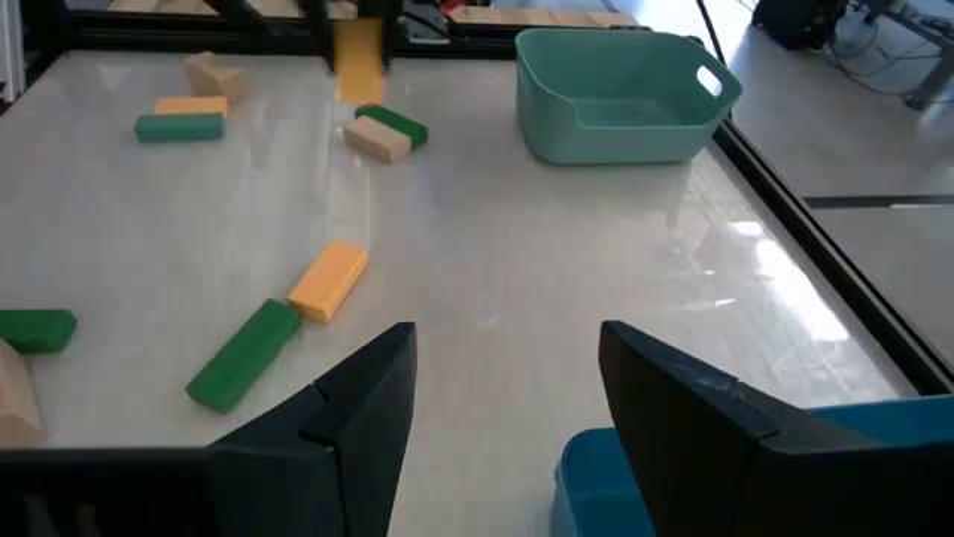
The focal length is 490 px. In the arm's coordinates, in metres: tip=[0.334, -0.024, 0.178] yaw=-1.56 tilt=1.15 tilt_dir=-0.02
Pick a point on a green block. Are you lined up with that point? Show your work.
Green block: pixel (224, 381)
Where the gripper would land, going straight down: below the image
Offset right in the image ≈ -0.143 m
Offset up in the image ≈ 0.085 m
Image right, in the arm's axes = (cos(yaw), sin(yaw)) = (cos(-1.56), sin(-1.56)) = (0.011, -1.000)
Image up, in the arm's axes = (-sin(yaw), cos(yaw)) = (1.000, 0.011)
Move = offset right × image right + offset up × image up = -0.143 × (0.011, -1.000) + 0.085 × (1.000, 0.011) = (0.083, 0.144) m
Goal = tip + move = (0.334, -0.024) + (0.083, 0.144) = (0.417, 0.120) m
Length of the move = √(0.083² + 0.144²) = 0.166 m
Lined up (within 0.02 m)? 0.166 ≥ 0.02, so no
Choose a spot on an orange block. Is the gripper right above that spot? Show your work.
Orange block: pixel (322, 288)
Where the gripper would land, going straight down: below the image
Offset right in the image ≈ -0.102 m
Offset up in the image ≈ 0.155 m
Image right, in the arm's axes = (cos(yaw), sin(yaw)) = (cos(-1.56), sin(-1.56)) = (0.011, -1.000)
Image up, in the arm's axes = (-sin(yaw), cos(yaw)) = (1.000, 0.011)
Move = offset right × image right + offset up × image up = -0.102 × (0.011, -1.000) + 0.155 × (1.000, 0.011) = (0.154, 0.104) m
Goal = tip + move = (0.334, -0.024) + (0.154, 0.104) = (0.488, 0.080) m
Length of the move = √(0.154² + 0.104²) = 0.186 m
Lined up (within 0.02 m)? 0.186 ≥ 0.02, so no
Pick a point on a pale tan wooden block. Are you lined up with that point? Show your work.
Pale tan wooden block: pixel (373, 136)
Where the gripper would land, going straight down: below the image
Offset right in the image ≈ -0.095 m
Offset up in the image ≈ 0.342 m
Image right, in the arm's axes = (cos(yaw), sin(yaw)) = (cos(-1.56), sin(-1.56)) = (0.011, -1.000)
Image up, in the arm's axes = (-sin(yaw), cos(yaw)) = (1.000, 0.011)
Move = offset right × image right + offset up × image up = -0.095 × (0.011, -1.000) + 0.342 × (1.000, 0.011) = (0.341, 0.099) m
Goal = tip + move = (0.334, -0.024) + (0.341, 0.099) = (0.675, 0.075) m
Length of the move = √(0.341² + 0.099²) = 0.355 m
Lined up (within 0.02 m)? 0.355 ≥ 0.02, so no
